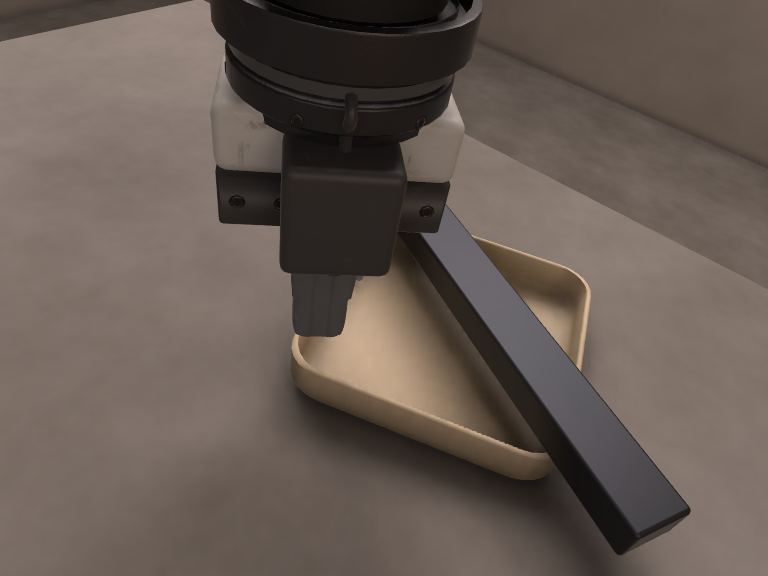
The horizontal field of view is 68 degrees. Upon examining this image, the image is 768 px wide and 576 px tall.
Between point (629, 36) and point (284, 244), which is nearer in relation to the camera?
point (284, 244)

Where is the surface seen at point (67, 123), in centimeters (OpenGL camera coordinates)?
(-21.9, 11.4, -39.7)

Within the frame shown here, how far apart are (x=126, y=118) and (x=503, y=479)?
353mm

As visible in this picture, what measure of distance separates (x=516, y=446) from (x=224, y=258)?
186 mm

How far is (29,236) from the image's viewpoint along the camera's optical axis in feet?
1.034

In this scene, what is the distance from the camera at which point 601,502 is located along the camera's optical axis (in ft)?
0.688

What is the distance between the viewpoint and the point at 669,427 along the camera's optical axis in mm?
284

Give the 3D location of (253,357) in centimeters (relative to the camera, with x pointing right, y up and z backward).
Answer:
(-6.4, -3.4, -27.9)

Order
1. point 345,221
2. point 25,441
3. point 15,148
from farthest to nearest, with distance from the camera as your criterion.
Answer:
point 15,148 > point 25,441 > point 345,221

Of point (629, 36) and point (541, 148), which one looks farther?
point (629, 36)

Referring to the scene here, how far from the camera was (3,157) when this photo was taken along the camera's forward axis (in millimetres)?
361

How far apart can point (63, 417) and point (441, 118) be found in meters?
0.201

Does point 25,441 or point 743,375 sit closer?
point 25,441

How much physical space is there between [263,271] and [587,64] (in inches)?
95.84

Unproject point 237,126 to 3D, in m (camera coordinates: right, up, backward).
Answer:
(-0.039, 0.042, -0.151)

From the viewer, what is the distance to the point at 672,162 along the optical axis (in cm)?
208.3

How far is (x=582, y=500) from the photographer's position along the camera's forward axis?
0.220m

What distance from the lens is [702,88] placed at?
2159 millimetres

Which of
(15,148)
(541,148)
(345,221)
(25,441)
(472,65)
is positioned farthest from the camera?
(472,65)

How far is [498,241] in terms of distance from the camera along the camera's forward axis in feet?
1.215

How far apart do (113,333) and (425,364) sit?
0.153 metres

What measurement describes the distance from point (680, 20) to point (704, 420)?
7.492 ft

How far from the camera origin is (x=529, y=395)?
0.237 metres
